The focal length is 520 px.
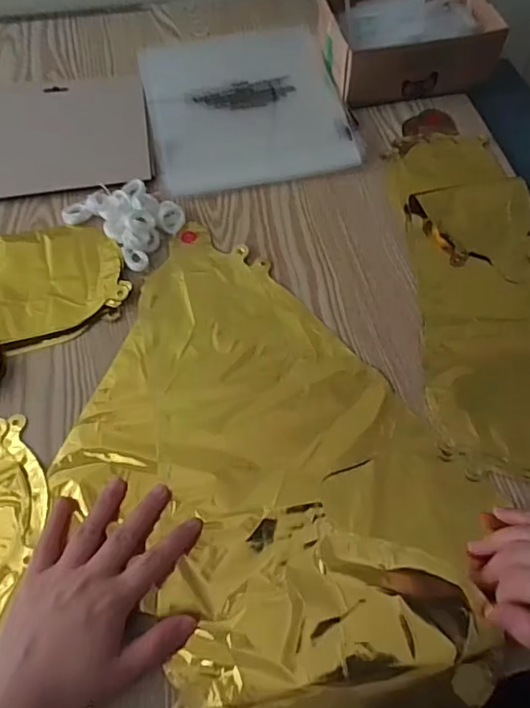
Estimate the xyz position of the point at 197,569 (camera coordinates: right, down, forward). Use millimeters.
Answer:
(-47, 152, 379)

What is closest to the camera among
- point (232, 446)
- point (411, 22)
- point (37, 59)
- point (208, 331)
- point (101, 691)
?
point (101, 691)

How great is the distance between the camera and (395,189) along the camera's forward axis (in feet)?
1.731

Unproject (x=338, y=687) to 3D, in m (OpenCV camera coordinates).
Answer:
(0.047, 0.211, 0.339)

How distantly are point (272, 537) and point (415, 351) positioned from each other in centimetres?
19.5

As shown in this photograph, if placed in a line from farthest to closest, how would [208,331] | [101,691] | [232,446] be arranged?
[208,331] → [232,446] → [101,691]

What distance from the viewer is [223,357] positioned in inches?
17.76

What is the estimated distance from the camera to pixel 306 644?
35.0 centimetres

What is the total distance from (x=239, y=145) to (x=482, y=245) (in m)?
0.285

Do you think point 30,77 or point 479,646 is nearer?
point 479,646

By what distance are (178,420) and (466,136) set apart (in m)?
0.438

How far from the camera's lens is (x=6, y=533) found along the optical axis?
39.3cm

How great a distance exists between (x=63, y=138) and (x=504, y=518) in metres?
0.573

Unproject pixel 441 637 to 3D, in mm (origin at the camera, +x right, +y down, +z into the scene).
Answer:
(116, 184, 343)

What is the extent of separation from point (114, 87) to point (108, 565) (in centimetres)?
51.7

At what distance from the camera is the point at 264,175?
22.56 inches

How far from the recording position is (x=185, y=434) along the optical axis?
42.7cm

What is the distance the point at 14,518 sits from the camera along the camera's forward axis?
0.397 metres

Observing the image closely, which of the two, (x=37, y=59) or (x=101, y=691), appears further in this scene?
(x=37, y=59)

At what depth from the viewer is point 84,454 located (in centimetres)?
41.8

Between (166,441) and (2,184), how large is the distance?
0.337 meters

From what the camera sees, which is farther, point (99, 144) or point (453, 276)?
point (99, 144)

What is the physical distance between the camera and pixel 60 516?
39.6 cm
